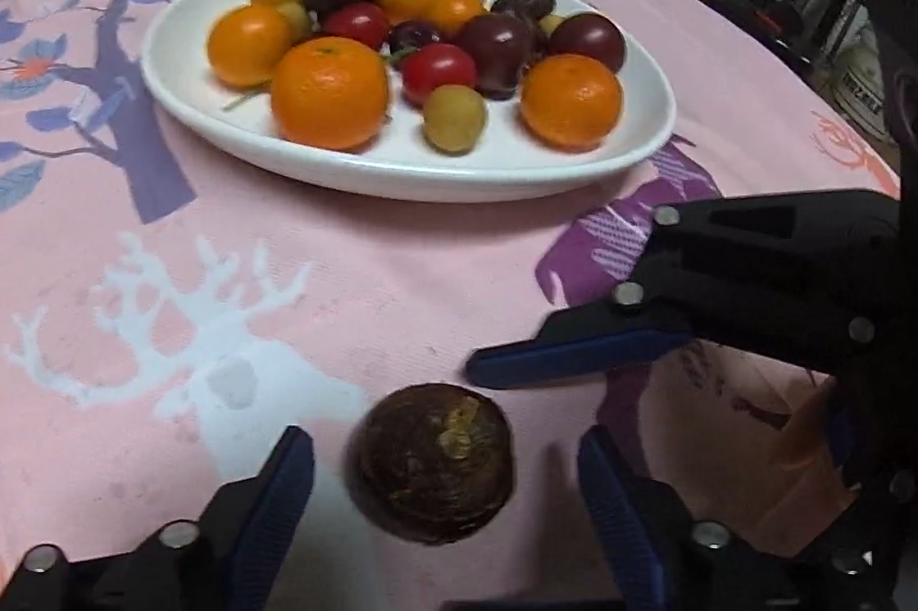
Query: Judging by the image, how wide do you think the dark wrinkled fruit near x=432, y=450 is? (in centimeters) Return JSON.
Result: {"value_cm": 3.9}
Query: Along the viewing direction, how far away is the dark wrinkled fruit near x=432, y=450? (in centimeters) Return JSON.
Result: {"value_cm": 11.4}
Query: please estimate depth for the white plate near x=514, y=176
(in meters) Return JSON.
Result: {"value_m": 0.145}
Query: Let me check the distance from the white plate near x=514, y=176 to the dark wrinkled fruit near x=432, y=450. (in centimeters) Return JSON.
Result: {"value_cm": 8.2}
